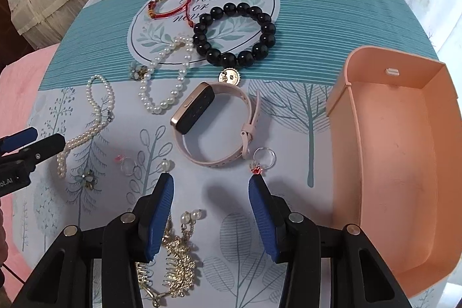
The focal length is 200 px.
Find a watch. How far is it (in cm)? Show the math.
Position in the image: (201, 97)
Edges: (173, 115), (253, 133)
Size in the image = √((253 − 173)² + (133 − 115)²) = 82 px
Actual size ≈ 6.1 cm
Depth = focal length × actual size ÷ size in the image = 200 × 6.1 ÷ 82 = 14.9 cm
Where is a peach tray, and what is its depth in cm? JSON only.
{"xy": [368, 116], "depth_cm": 12.7}
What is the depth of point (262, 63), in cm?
17.1
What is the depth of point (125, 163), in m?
0.175
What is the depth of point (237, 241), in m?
0.129
